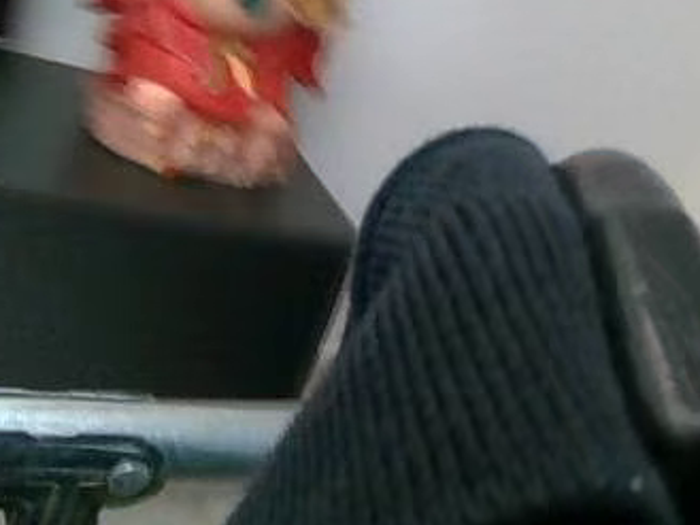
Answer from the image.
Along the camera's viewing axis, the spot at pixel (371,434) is 8 cm out.
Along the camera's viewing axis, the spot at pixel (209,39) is 100 cm out.
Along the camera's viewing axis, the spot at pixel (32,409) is 27 cm out.
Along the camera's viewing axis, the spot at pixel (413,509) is 8 cm out.
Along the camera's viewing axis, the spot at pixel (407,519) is 8 cm out.
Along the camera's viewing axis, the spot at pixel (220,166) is 105 cm out.
